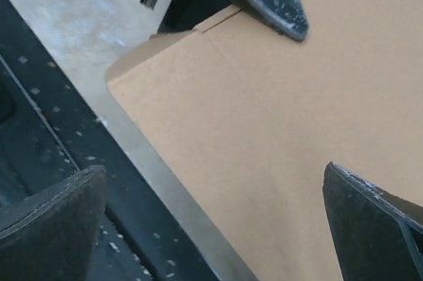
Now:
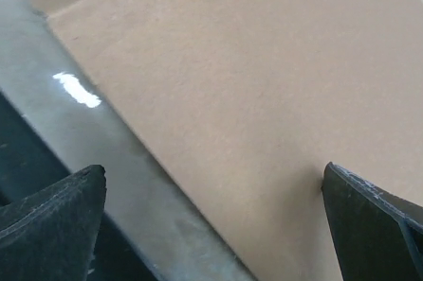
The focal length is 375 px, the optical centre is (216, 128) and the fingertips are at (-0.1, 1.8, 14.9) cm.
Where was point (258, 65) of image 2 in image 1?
[257, 106]
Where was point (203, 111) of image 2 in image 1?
[205, 138]
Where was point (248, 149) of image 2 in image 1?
[245, 167]
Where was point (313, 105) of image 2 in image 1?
[311, 134]
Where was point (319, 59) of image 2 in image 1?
[318, 96]
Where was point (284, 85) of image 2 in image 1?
[278, 119]
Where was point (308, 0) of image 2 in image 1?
[314, 52]
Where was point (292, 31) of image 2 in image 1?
[291, 77]
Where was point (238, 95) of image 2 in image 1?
[238, 128]
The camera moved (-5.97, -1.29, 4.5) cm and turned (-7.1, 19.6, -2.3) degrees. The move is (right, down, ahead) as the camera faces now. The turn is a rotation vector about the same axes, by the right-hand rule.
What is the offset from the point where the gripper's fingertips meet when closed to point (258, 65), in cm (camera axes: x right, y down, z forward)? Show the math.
In image 1: (257, 106)
Lens distortion: small
Corrected for the turn = (257, 106) rotated by (7.1, -19.6, 2.3) degrees = (128, 56)
Disparity in x = 128 − 258 = -130 px
Pixels from centre = 128 − 216 = -88 px
Depth = (focal length × move right − pixels from centre × move ahead) ÷ disparity = (375 × (-5.97) − (-88) × 4.5) ÷ (-130) = (-2238.75 − (-396)) ÷ (-130) = -1842.75 ÷ (-130) = 14.2 cm
Right of the camera = (x − centre x) × depth ÷ focal length = (258 − 216) × 14.2 ÷ 375 = 1.6 cm
Down from the camera = (y − centre y) × depth ÷ focal length = (65 − 128) × 14.2 ÷ 375 = -2.4 cm
From the fingertips = (right, down, depth) − fingertips = (1.6, -2.4, 14.2) − (-0.1, 1.8, 14.9) = (1.7, -4.2, -0.7) cm
Is that point where the fingertips would close? no
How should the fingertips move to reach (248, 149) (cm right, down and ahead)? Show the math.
In image 1: (245, 167)
Lens distortion: small
Corrected for the turn = (245, 167) rotated by (7.1, -19.6, 2.3) degrees = (114, 119)
Disparity in x = 114 − 248 = -134 px
Pixels from centre = 114 − 216 = -102 px
Depth = (focal length × move right − pixels from centre × move ahead) ÷ disparity = (375 × (-5.97) − (-102) × 4.5) ÷ (-134) = (-2238.75 − (-459)) ÷ (-134) = -1779.75 ÷ (-134) = 13.3 cm
Right of the camera = (x − centre x) × depth ÷ focal length = (248 − 216) × 13.3 ÷ 375 = 1.1 cm
Down from the camera = (y − centre y) × depth ÷ focal length = (149 − 128) × 13.3 ÷ 375 = 0.7 cm
From the fingertips = (right, down, depth) − fingertips = (1.1, 0.7, 13.3) − (-0.1, 1.8, 14.9) = (1.2, -1.1, -1.6) cm
Is that point where the fingertips would close? no
